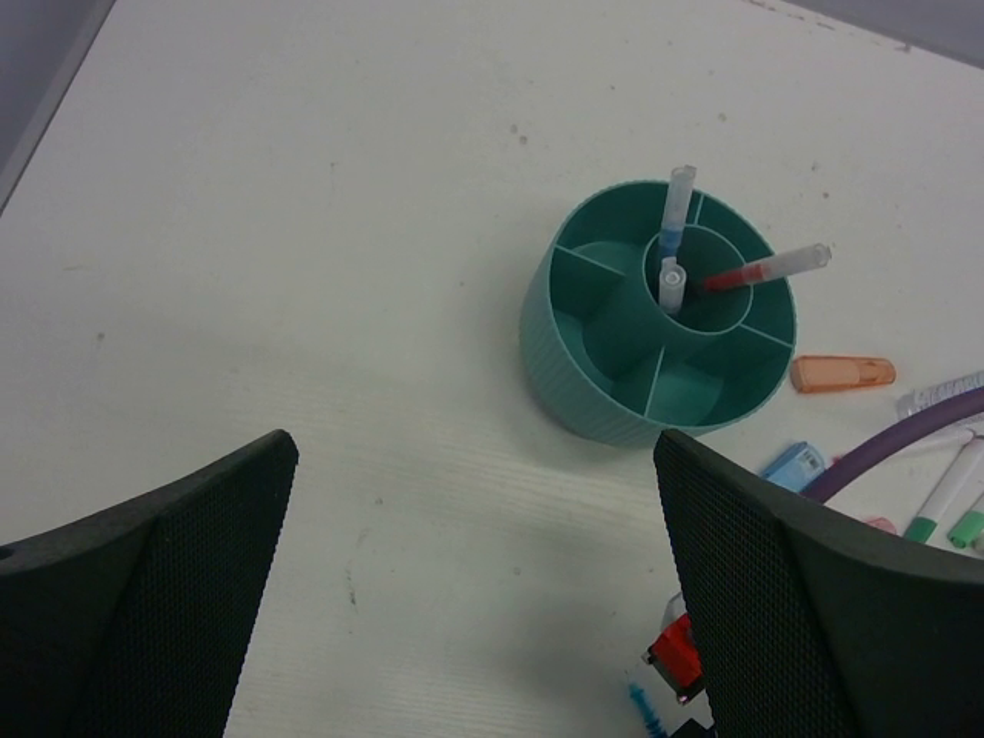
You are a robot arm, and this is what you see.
The orange marker at (815, 372) within 100 millimeters of the fingers' ends? -> No
